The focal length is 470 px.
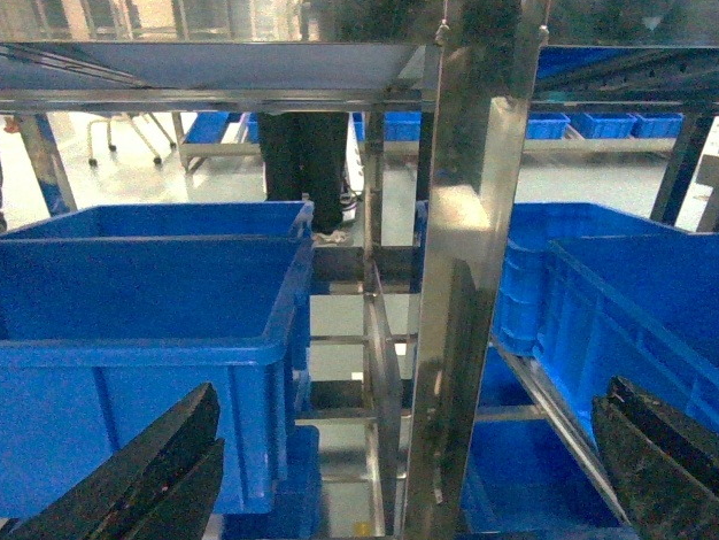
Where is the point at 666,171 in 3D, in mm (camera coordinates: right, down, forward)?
(659, -211, 981)

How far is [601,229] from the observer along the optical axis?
38.74 inches

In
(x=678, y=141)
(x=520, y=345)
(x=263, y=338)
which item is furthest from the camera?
(x=678, y=141)

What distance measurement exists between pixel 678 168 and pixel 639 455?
1.09 metres

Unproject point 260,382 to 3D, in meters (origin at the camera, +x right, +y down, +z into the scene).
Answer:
(-0.077, 0.088, 0.362)

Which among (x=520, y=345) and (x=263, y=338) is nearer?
(x=263, y=338)

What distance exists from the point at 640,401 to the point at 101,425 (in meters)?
0.39

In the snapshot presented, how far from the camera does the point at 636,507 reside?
87 millimetres

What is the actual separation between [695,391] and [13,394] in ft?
1.66

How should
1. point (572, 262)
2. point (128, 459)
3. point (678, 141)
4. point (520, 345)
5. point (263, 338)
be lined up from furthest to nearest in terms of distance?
point (678, 141)
point (520, 345)
point (572, 262)
point (263, 338)
point (128, 459)

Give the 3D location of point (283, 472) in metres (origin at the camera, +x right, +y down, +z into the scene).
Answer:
(-0.071, 0.189, 0.426)

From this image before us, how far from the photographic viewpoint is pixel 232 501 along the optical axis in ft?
1.30

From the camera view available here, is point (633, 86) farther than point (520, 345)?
No

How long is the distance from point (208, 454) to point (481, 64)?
0.529 feet

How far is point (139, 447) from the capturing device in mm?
80

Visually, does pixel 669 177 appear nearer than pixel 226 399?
No

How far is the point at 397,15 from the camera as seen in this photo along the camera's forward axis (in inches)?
6.85

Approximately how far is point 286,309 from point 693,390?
0.32 meters

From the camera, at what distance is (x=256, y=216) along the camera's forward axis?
979 mm

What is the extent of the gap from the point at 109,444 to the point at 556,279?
1.624ft

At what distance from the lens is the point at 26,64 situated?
11.45 inches

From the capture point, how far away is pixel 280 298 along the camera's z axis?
43.4cm

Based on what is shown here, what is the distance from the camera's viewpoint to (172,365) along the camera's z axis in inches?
13.78
